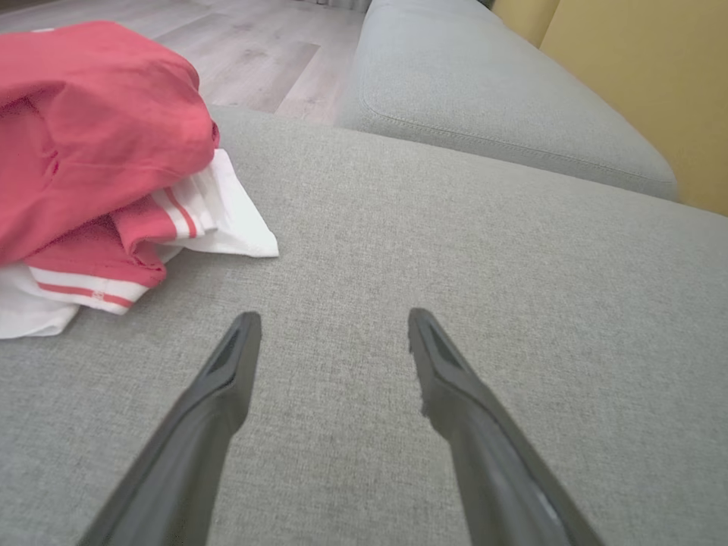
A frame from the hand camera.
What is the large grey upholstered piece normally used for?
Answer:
It is normally used for sitting or lounging on.
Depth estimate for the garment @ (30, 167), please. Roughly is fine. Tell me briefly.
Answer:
From where the picture was taken, the garment @ (30, 167) is about 6 inches away.
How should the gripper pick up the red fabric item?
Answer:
Pinch a raised fold of the cloth gently and lift it slowly so it doesn't snag or drag other fabric along.
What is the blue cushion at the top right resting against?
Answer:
The cushion there is yellow, not blue.
